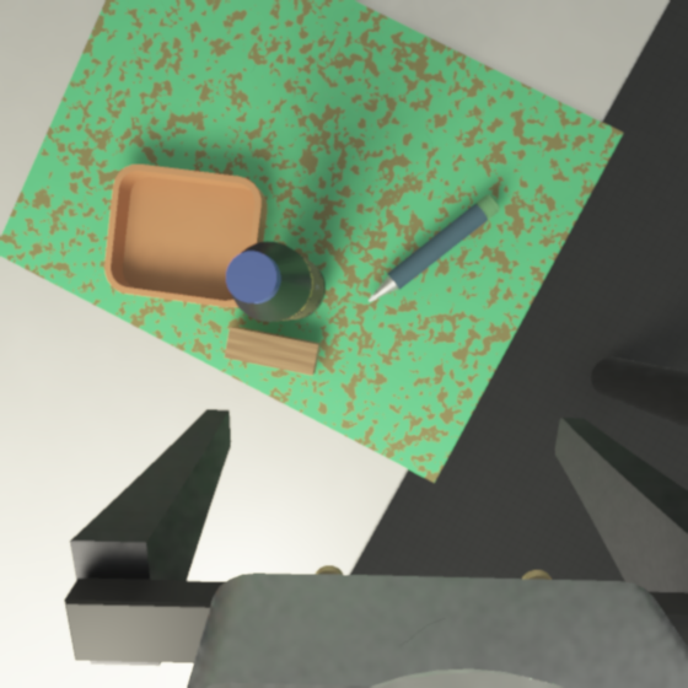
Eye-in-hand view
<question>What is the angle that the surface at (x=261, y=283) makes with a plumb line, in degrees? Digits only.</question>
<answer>90</answer>
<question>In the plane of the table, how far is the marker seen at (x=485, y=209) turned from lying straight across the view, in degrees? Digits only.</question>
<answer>38</answer>
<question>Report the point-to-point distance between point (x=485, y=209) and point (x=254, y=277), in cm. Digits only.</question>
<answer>22</answer>
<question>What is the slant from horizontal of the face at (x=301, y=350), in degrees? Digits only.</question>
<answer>0</answer>
